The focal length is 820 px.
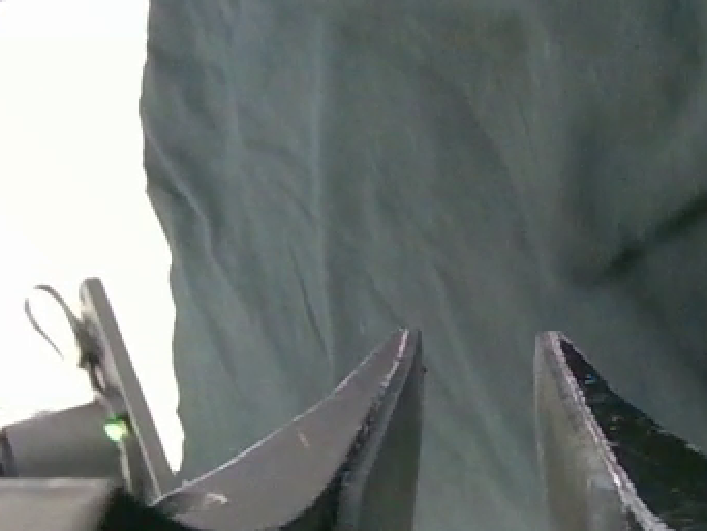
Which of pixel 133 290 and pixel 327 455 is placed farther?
pixel 133 290

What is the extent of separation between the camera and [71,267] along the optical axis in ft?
1.859

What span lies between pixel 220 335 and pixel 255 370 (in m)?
0.030

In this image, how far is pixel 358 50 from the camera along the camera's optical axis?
0.225 m

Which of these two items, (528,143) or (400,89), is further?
(400,89)

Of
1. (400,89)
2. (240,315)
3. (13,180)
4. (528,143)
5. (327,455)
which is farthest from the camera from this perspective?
(13,180)

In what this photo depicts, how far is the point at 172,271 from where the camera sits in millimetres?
387

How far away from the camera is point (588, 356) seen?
0.561 feet

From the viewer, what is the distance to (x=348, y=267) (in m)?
0.253

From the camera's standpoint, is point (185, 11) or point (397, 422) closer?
point (397, 422)

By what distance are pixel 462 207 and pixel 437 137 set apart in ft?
0.062

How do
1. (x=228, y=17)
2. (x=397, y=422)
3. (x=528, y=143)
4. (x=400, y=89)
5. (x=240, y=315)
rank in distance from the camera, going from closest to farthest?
(x=397, y=422) < (x=528, y=143) < (x=400, y=89) < (x=228, y=17) < (x=240, y=315)

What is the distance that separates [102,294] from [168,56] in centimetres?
21.5

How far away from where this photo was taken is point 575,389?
0.355ft

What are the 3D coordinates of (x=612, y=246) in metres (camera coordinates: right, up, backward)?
(0.052, 0.004, -0.157)

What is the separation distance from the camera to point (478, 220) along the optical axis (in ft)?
0.638

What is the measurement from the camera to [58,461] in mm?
449

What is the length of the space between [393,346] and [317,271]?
0.460ft

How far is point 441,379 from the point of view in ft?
0.730

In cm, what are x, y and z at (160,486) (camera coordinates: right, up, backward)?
(-10.0, -11.7, -45.3)

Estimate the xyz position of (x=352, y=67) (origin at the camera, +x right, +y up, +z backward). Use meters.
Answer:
(0.000, 0.056, -0.230)

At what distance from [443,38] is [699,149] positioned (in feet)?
0.260

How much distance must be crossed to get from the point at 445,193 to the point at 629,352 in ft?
0.213
